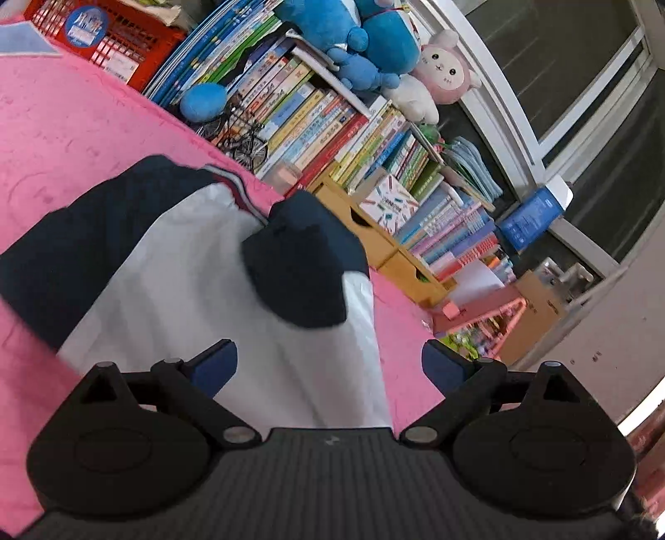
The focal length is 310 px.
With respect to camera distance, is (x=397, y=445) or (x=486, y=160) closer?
(x=397, y=445)

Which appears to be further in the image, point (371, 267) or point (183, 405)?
point (371, 267)

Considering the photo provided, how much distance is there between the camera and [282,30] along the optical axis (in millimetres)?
419

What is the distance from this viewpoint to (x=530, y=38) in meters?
0.674

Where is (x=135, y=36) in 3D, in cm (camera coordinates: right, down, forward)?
(-31.4, -37.4, 31.6)

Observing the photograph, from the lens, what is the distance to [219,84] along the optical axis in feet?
1.438

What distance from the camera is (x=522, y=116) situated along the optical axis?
0.717 meters

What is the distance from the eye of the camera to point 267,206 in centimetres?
48.4

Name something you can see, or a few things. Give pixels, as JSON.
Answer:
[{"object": "navy sleeve", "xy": [304, 266]}]

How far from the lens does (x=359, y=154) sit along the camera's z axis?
636mm

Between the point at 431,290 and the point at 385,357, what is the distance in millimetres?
433

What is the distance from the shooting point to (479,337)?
69.3 centimetres

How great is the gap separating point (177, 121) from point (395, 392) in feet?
1.692

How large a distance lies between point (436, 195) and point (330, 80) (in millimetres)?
369

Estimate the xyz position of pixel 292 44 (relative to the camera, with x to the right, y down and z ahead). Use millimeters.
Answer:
(-69, -399, 443)

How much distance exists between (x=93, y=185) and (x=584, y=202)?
1471 millimetres

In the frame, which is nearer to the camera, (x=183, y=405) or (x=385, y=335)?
(x=183, y=405)

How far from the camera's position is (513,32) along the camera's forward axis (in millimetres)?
664
